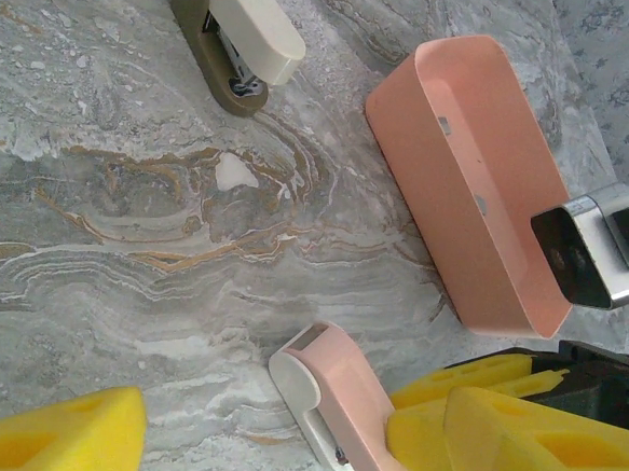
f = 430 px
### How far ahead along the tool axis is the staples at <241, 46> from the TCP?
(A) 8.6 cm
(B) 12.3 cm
(B) 12.3 cm

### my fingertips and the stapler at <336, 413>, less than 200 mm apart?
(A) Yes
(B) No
(A) Yes

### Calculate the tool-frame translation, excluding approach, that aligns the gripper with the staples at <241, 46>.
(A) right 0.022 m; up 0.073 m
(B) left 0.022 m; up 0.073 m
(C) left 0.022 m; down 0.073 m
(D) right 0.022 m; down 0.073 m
(B) left 0.022 m; up 0.073 m

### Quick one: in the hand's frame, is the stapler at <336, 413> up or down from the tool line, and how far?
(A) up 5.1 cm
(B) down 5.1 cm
(B) down 5.1 cm

